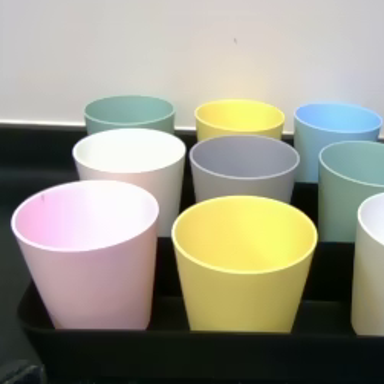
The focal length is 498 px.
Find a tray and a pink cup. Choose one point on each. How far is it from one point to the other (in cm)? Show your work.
Tray: pixel (248, 352), depth ≈ 26.3 cm
Pink cup: pixel (87, 257), depth ≈ 23.6 cm
Offset across the image ≈ 9.2 cm
Depth offset = 26.3 − 23.6 = 2.7 cm
Total distance = √(offset across the image² + depth offset²) = √(9.2² + 2.7²) = 9.6 cm
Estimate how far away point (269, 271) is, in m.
0.24
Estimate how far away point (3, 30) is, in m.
0.43
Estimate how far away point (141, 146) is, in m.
0.37
